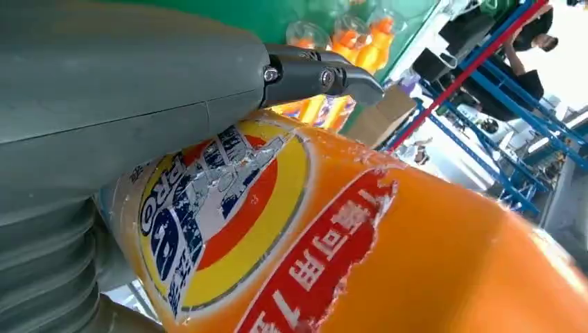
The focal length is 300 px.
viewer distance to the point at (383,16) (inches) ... 20.2
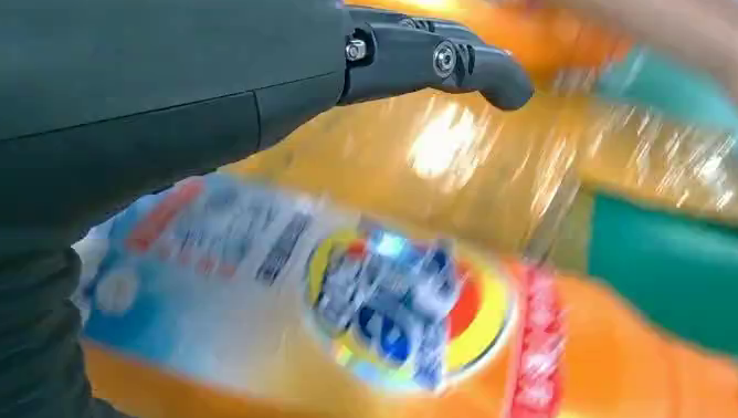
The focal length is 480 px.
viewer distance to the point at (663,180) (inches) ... 11.0
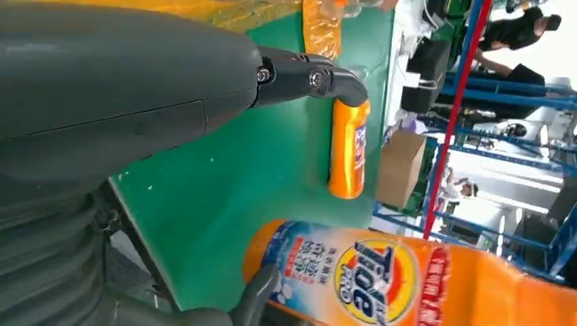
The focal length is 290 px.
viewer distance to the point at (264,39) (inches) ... 15.4
